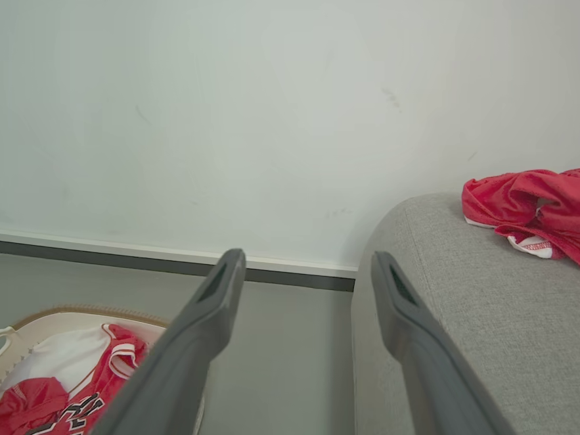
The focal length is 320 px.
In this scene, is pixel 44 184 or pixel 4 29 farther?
pixel 44 184

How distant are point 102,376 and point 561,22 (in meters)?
0.826

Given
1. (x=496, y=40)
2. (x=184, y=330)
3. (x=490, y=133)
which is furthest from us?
(x=490, y=133)

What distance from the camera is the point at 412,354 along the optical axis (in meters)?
0.071

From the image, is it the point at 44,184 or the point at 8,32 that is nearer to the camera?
the point at 8,32

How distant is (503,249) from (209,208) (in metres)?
0.534

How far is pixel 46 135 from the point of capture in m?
0.634

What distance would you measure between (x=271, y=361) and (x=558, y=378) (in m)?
0.480

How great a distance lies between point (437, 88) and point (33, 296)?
35.36 inches

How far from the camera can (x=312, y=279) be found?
2.400 ft

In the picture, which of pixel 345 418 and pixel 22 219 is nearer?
pixel 345 418

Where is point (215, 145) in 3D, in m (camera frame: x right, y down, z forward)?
(-0.138, -0.131, 0.600)

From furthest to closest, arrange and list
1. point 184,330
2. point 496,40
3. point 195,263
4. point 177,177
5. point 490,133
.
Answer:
point 195,263, point 177,177, point 490,133, point 496,40, point 184,330

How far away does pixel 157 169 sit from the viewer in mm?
640

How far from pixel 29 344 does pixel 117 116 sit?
0.398 metres

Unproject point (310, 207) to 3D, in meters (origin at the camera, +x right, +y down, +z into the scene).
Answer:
(0.037, -0.019, 0.642)

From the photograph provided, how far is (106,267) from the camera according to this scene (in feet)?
2.570

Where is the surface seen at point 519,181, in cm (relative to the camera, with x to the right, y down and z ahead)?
(22.7, -3.6, 30.2)

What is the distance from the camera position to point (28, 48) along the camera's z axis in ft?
1.818

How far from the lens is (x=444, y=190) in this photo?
584 millimetres

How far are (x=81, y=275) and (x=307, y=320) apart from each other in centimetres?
53.7

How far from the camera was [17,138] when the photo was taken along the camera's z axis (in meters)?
0.646

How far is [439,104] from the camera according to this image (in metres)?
0.512
